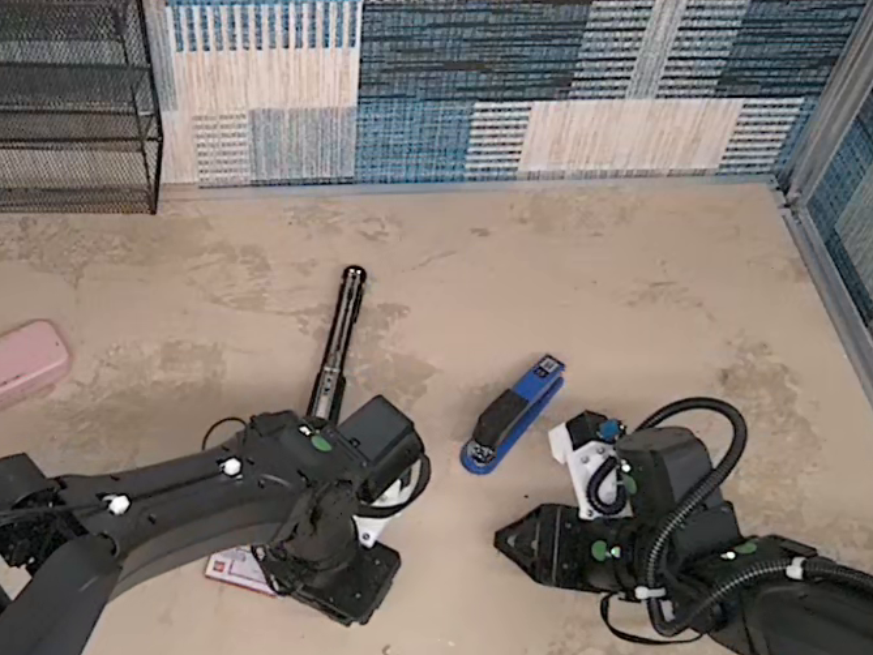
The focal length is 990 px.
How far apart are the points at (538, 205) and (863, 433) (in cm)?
43.5
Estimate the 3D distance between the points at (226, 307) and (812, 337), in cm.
65.9
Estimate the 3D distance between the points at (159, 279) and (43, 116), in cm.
24.2
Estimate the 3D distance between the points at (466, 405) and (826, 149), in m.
0.593
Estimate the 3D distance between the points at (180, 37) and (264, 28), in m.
0.094
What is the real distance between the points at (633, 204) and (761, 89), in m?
0.199
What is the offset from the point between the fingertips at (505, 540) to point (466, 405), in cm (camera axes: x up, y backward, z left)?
10.7, -14.1, 1.1
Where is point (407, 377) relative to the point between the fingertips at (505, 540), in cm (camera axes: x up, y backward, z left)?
13.4, -16.4, 7.0
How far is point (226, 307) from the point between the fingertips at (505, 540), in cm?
40.9
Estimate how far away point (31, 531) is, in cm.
53.3
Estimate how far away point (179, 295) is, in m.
1.148
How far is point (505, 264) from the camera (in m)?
1.175
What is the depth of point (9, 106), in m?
1.167
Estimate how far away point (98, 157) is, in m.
1.233
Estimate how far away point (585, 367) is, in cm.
107.0
